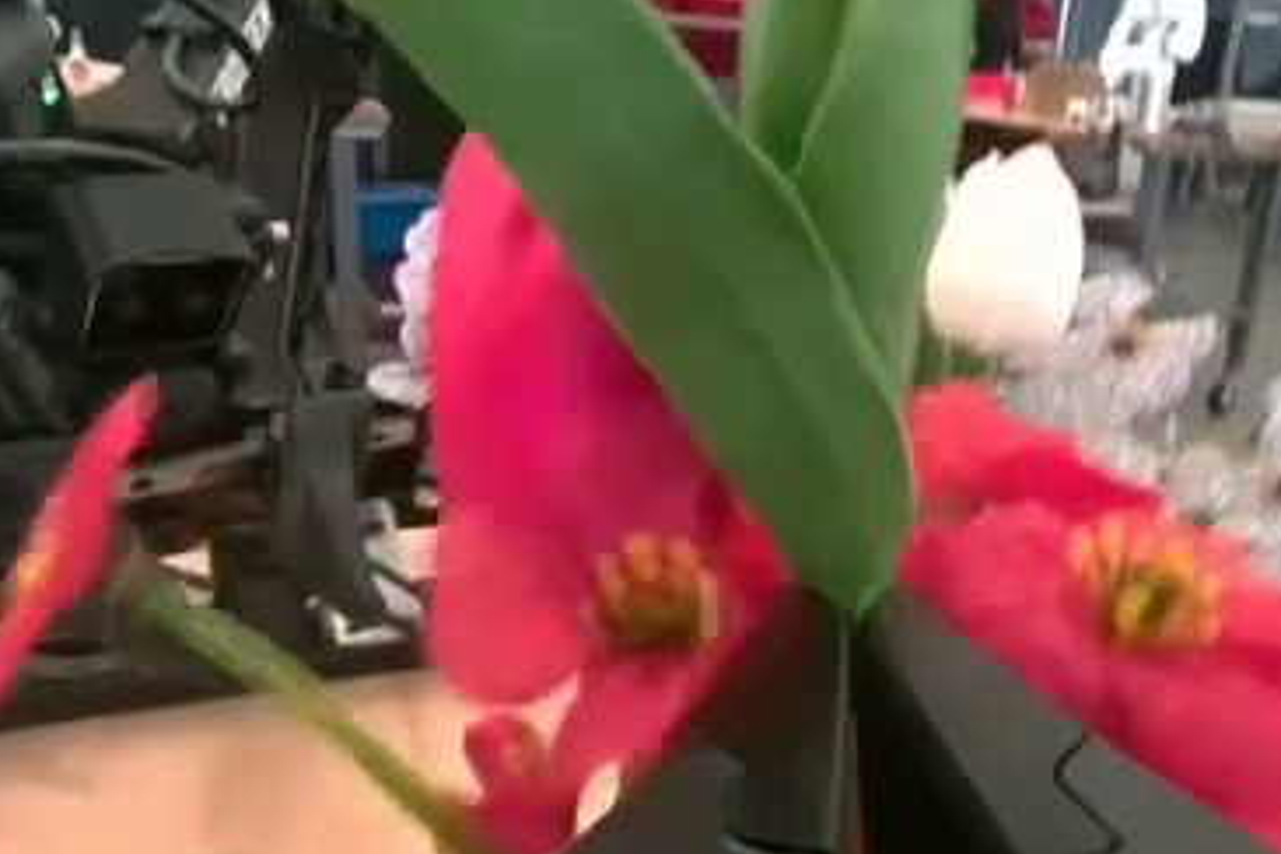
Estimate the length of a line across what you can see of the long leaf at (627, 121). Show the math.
Actual span ~ 1.7 cm
Edges: (533, 198), (691, 70)
Span in the image = sqrt((691 - 533)**2 + (198 - 70)**2) = 203 px
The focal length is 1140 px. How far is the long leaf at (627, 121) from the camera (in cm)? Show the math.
Distance = focal length * actual span / span in the image = 1140 * 1.7 / 203 = 9.5 cm
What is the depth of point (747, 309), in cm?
9.7
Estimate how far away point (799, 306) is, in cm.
9.8
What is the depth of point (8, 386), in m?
0.327
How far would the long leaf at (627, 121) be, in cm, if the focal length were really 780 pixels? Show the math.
Distance = focal length * actual span / span in the image = 780 * 1.7 / 203 = 6.5 cm
